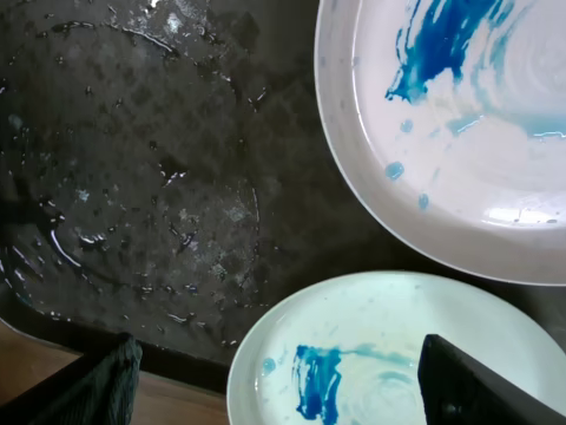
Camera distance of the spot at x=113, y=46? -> 18.5 centimeters.
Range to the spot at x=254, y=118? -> 18.4 centimeters.
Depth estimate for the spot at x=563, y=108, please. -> 15.3 centimeters.
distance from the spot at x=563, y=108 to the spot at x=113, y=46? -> 20.2 centimeters.
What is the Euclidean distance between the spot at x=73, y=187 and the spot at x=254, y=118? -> 12.1 centimeters.
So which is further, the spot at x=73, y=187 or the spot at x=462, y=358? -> The spot at x=73, y=187.
